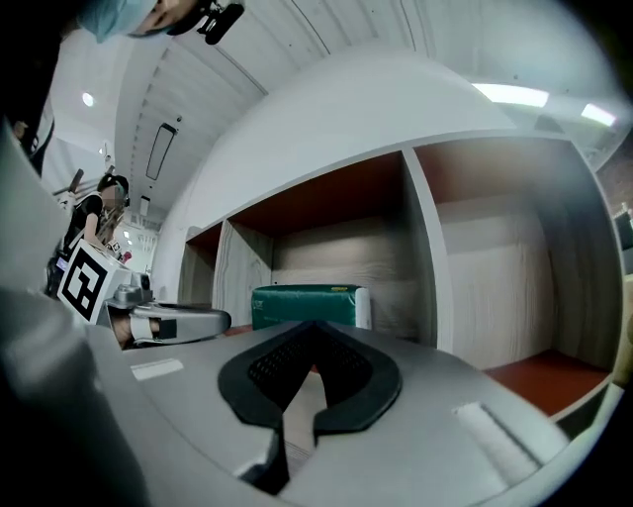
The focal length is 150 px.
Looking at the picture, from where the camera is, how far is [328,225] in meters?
0.30

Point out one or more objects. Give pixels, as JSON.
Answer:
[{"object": "pack", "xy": [306, 305]}]

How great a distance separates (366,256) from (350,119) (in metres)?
0.39

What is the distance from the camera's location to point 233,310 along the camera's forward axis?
0.25 m

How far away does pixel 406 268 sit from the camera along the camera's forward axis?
211mm

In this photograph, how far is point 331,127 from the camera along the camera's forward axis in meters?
0.36

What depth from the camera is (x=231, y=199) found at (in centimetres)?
55.4

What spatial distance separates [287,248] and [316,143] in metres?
0.31

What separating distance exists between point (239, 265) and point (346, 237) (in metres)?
0.21

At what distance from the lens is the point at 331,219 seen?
27.6cm

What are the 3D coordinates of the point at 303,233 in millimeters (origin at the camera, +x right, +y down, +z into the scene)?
(-32, -36, 329)

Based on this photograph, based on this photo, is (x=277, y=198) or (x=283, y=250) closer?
(x=277, y=198)

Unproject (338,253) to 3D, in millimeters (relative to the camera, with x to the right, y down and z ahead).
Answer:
(39, 9, 275)

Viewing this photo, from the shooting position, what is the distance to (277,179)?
16.39 inches

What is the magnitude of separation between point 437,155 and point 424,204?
0.07m

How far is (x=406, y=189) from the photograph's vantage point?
0.15 meters

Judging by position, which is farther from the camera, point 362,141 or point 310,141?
point 310,141

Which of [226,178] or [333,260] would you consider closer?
[333,260]
